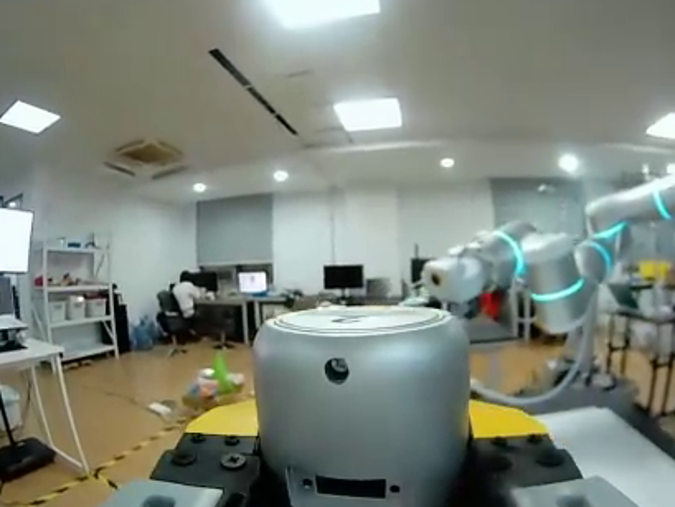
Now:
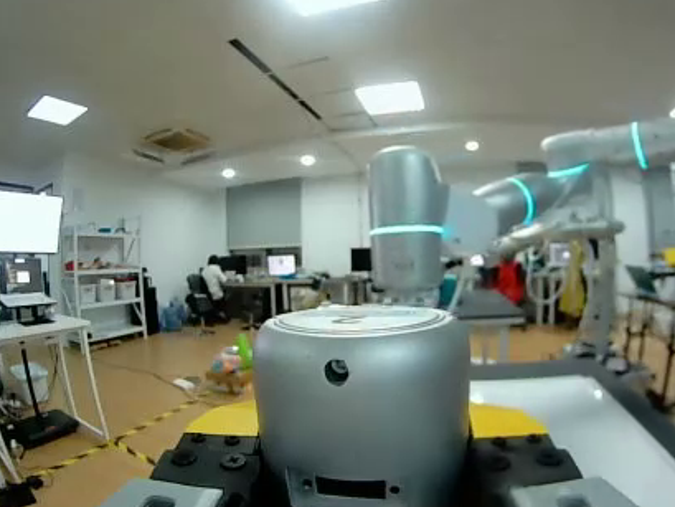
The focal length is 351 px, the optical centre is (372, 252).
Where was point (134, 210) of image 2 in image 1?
[104, 224]
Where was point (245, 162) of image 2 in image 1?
[217, 177]
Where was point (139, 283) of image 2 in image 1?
[109, 300]
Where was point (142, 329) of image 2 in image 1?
[113, 348]
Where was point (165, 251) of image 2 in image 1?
[135, 268]
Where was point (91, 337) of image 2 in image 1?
[63, 360]
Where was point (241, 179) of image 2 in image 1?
[213, 193]
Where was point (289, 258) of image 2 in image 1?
[260, 275]
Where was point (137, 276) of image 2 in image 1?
[107, 293]
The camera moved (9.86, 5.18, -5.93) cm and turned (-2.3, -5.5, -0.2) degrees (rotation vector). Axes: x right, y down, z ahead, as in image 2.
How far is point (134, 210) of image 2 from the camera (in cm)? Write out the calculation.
Same point in image 1: (104, 224)
Lens distortion: too large to triangulate
Estimated depth ≈ 424.9 cm
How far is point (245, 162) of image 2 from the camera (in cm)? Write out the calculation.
Same point in image 1: (217, 177)
Lens distortion: too large to triangulate
Estimated depth ≈ 470.6 cm
